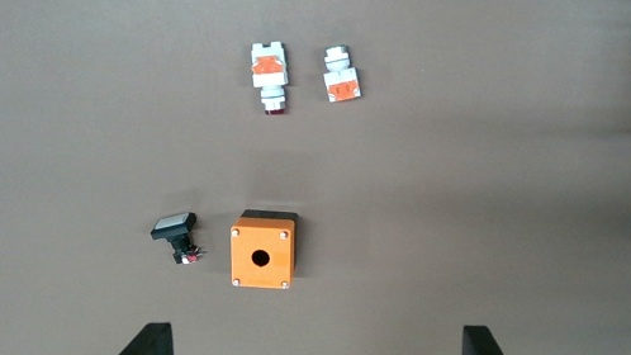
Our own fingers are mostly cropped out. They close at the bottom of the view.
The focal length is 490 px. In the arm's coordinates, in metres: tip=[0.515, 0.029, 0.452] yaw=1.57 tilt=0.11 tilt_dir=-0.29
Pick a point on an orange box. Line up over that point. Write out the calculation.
Orange box: pixel (261, 237)
Going straight down, the gripper lands at: (351, 145)
Offset right in the image ≈ -0.108 m
Offset up in the image ≈ -0.099 m
Image right, in the arm's axes = (cos(yaw), sin(yaw)) = (cos(1.57), sin(1.57)) = (0.001, 1.000)
Image up, in the arm's axes = (-sin(yaw), cos(yaw)) = (-1.000, 0.001)
Move = offset right × image right + offset up × image up = -0.108 × (0.001, 1.000) + (-0.099) × (-1.000, 0.001) = (0.099, -0.108) m
New position = tip + move = (0.515, 0.029) + (0.099, -0.108) = (0.614, -0.079) m
Length of the move = √(0.099² + (-0.108)²) = 0.147 m
Lined up already (within 0.02 m)? 0.147 ≥ 0.02, so no
